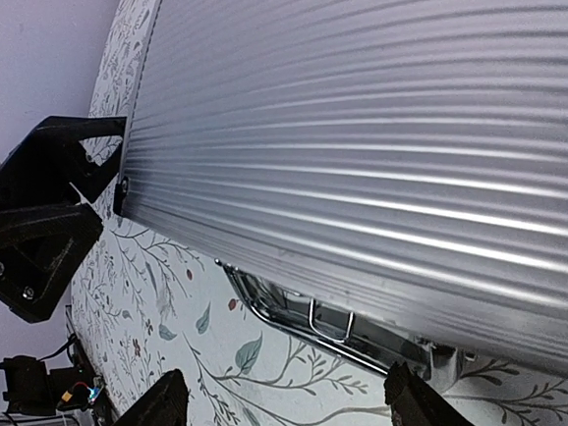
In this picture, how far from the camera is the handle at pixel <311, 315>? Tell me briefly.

In this image, the depth of the handle at pixel <311, 315> is roughly 5.1 in.

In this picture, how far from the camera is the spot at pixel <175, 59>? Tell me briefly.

In this image, the depth of the spot at pixel <175, 59> is roughly 4.6 in.

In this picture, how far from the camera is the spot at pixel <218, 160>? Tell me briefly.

In this image, the depth of the spot at pixel <218, 160> is roughly 3.5 in.

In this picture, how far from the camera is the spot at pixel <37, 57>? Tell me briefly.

In this image, the depth of the spot at pixel <37, 57> is roughly 18.2 in.

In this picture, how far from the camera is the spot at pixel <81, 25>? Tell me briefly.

In this image, the depth of the spot at pixel <81, 25> is roughly 19.9 in.

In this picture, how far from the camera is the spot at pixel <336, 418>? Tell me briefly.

In this image, the depth of the spot at pixel <336, 418> is roughly 5.0 in.

